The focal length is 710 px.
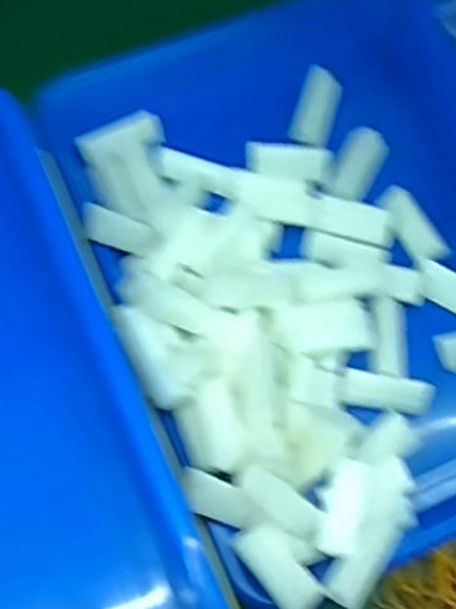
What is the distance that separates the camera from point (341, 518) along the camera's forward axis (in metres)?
0.329

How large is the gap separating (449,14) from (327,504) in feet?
1.059

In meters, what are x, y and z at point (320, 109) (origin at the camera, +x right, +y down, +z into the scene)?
(0.058, -0.119, 0.455)

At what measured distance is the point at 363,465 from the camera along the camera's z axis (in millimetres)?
337

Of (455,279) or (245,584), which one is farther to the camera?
(455,279)

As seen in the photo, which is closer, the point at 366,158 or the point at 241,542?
the point at 241,542

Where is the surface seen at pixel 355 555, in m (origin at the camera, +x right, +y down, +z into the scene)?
(0.060, 0.118, 0.321)

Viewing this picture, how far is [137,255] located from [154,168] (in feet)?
0.213

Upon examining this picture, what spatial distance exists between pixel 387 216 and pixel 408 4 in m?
0.145

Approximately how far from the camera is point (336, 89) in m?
0.460

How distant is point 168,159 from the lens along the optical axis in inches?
17.28

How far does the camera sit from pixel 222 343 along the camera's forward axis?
0.376 metres

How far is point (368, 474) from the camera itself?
13.27 inches

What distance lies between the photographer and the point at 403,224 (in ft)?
1.378

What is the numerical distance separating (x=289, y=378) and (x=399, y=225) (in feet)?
0.389

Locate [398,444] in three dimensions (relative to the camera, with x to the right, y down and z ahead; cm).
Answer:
(8.6, 7.1, 35.0)

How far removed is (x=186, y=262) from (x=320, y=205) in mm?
86

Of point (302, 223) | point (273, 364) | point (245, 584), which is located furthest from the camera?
point (302, 223)

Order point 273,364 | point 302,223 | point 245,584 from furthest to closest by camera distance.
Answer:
point 302,223 → point 273,364 → point 245,584

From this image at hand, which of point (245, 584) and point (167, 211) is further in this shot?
point (167, 211)

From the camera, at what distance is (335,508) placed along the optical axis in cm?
33.1

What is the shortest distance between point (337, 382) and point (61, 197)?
181 millimetres

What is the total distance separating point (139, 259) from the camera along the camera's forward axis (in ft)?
1.350
